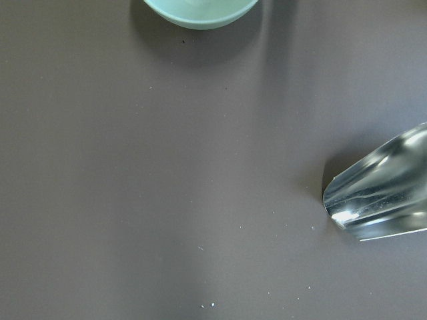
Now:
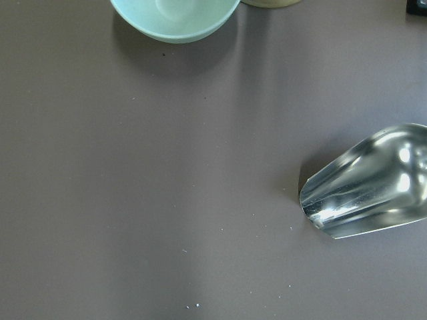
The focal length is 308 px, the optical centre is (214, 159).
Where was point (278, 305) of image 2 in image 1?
[296, 307]
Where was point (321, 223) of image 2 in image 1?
[344, 223]
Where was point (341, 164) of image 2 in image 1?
[368, 163]
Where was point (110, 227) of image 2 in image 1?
[124, 221]
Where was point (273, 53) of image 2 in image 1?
[299, 42]
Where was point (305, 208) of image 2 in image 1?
[329, 208]
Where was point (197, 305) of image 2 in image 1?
[213, 304]
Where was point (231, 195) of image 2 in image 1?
[250, 191]
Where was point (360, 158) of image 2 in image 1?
[388, 157]
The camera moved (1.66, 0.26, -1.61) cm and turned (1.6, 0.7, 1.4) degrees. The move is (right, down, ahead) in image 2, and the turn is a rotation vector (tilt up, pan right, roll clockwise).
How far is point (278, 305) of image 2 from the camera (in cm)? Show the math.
Match in image 1: (296, 307)
Lens distortion: small
Without the rotation = (296, 307) rotated by (-1.6, -0.7, -1.4) degrees = (297, 315)
Shift in x = 297 - 278 = 19 px
Pixels from centre = 297 - 214 = 83 px
Depth = (focal length × move right - pixels from centre × move ahead) / shift = (308 × 1.66 - 83 × (-1.61)) / 19 = (511.28 - (-133.63)) / 19 = 644.91 / 19 = 33.9 cm
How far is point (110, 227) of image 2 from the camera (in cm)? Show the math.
Match in image 1: (124, 221)
Lens distortion: small
Without the rotation = (124, 221) rotated by (-1.6, -0.7, -1.4) degrees = (121, 232)
Shift in x = 121 - 110 = 11 px
Pixels from centre = 121 - 214 = -93 px
Depth = (focal length × move right - pixels from centre × move ahead) / shift = (308 × 1.66 - (-93) × (-1.61)) / 11 = (511.28 - 149.73) / 11 = 361.55 / 11 = 32.9 cm
